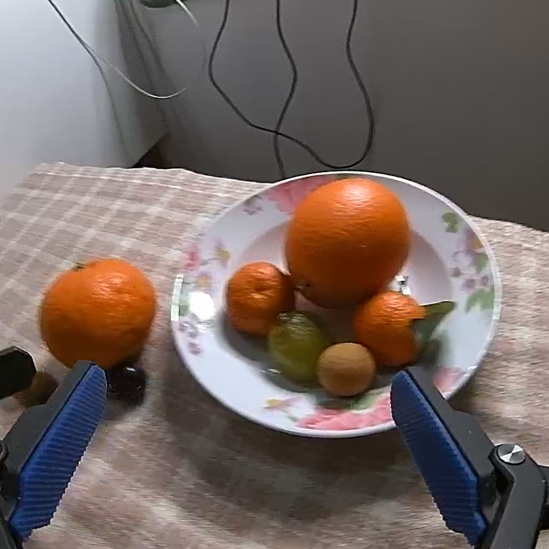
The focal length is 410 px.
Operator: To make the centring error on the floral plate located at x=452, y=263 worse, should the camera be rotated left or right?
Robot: left
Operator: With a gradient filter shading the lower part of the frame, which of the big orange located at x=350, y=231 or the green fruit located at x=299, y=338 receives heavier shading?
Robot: the green fruit
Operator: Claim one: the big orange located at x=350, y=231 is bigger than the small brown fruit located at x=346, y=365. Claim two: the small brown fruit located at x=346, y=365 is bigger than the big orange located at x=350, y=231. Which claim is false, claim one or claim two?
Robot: claim two
